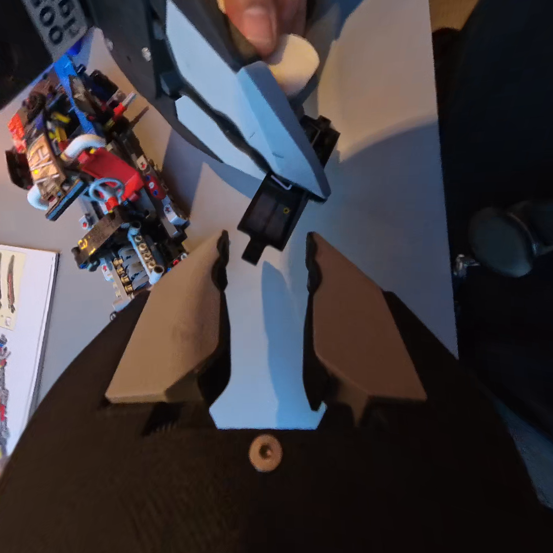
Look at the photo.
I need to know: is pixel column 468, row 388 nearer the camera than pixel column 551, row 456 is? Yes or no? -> yes
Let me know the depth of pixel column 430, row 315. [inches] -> I'd say 6.7in.
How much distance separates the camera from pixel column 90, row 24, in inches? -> It's about 5.6in away.
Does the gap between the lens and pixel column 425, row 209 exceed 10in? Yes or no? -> no
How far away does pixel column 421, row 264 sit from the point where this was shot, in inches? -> The camera is 6.8in from pixel column 421, row 264.
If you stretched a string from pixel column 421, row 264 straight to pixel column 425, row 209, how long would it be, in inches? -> The distance is about 1.4in.
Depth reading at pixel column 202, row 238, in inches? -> It's about 8.8in away.
